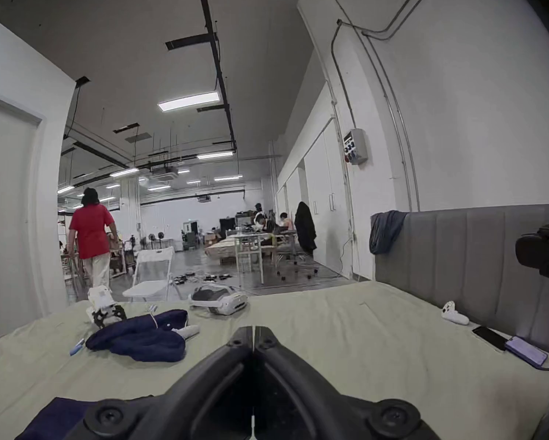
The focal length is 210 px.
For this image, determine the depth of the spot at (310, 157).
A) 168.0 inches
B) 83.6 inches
A)

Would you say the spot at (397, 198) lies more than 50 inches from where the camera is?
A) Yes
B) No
A)

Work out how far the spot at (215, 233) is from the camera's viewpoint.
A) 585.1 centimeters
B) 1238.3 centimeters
A)

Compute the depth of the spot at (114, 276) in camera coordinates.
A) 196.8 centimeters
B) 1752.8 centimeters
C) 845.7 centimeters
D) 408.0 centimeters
D)

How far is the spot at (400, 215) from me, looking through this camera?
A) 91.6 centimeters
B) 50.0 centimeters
A)

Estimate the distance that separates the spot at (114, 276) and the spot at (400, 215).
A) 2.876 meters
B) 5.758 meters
B)

